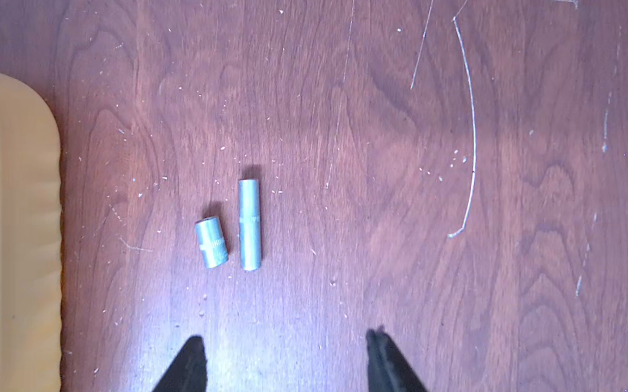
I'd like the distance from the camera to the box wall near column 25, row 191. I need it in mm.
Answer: 177 mm
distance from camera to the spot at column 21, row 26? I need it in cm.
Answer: 21.0 cm
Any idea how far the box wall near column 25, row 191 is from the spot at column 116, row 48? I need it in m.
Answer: 0.088 m
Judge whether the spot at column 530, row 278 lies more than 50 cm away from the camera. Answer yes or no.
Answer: No
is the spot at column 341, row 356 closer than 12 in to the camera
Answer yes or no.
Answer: Yes
